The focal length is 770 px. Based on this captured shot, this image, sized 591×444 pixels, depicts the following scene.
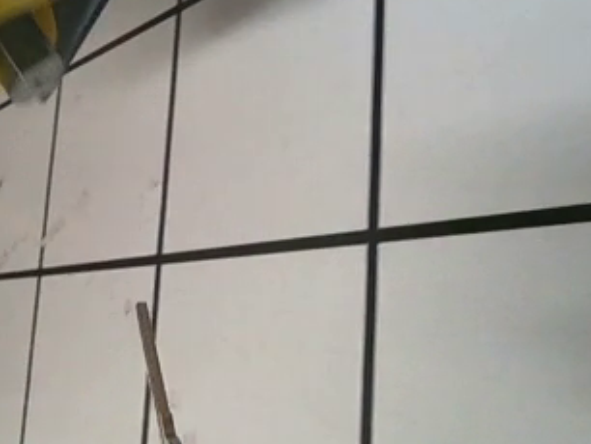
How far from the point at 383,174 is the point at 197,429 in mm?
104

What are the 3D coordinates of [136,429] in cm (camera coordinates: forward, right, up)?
(27.0, -5.7, -7.5)

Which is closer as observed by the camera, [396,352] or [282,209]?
[396,352]

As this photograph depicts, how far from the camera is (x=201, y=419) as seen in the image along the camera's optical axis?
24.6 centimetres

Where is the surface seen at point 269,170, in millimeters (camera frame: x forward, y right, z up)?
(243, -9, 16)

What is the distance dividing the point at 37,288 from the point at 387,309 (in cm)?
20.5

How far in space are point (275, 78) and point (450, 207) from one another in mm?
83

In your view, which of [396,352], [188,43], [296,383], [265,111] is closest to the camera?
[396,352]

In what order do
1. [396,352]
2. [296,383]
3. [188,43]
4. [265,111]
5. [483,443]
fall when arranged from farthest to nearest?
[188,43]
[265,111]
[296,383]
[396,352]
[483,443]

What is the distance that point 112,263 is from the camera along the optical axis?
0.991ft

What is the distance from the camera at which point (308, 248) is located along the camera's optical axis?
0.23 meters

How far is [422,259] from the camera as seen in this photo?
0.20 metres

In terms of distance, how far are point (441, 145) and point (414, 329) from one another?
0.05 metres

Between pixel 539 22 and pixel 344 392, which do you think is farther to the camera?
pixel 344 392

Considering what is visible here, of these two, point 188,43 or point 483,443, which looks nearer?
point 483,443

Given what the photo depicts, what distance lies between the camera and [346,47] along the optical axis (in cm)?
22.8

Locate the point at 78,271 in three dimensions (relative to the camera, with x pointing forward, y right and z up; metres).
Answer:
(0.321, -0.094, -0.021)

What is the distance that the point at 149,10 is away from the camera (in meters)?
0.31

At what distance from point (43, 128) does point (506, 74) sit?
254 millimetres

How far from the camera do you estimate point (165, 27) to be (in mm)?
302

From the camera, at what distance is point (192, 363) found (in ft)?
0.83

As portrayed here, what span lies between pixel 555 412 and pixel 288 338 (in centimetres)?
8.0

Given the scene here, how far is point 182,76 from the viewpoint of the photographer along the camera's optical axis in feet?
0.94
